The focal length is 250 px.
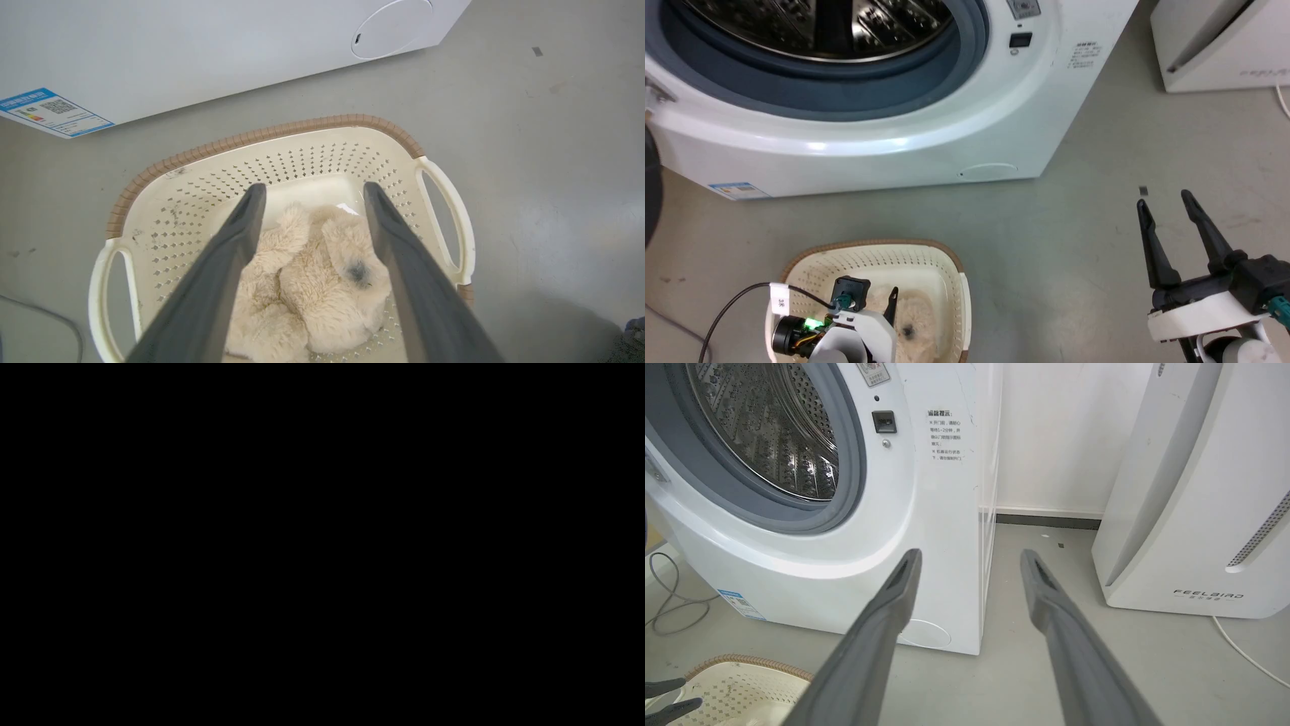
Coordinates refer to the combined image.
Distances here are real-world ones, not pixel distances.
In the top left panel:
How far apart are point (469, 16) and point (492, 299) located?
0.496m

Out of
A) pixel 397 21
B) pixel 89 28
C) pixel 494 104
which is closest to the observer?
pixel 89 28

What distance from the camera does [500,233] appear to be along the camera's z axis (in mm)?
375

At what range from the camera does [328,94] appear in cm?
40.9

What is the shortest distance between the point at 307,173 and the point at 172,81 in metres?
0.222

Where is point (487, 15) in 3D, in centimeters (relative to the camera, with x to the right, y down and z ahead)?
(32.5, -30.7, 46.0)

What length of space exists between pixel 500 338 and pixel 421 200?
0.902 feet

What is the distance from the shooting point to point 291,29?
0.960 feet

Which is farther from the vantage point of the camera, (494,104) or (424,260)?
(494,104)

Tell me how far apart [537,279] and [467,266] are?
0.888ft

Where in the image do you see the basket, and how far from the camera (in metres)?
[302,126], 0.245 metres

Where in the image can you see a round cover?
(389, 27)

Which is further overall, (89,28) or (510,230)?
(510,230)

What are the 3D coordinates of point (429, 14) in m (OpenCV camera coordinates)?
(0.147, -0.216, 0.325)

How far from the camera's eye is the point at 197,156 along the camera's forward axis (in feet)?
0.792

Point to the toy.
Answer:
[312, 282]

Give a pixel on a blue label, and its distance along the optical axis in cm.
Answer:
(50,107), 30.6 cm

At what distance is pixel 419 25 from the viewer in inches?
13.57

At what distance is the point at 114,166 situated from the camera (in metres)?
0.383

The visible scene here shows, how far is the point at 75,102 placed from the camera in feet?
1.017

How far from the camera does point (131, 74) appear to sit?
0.960ft
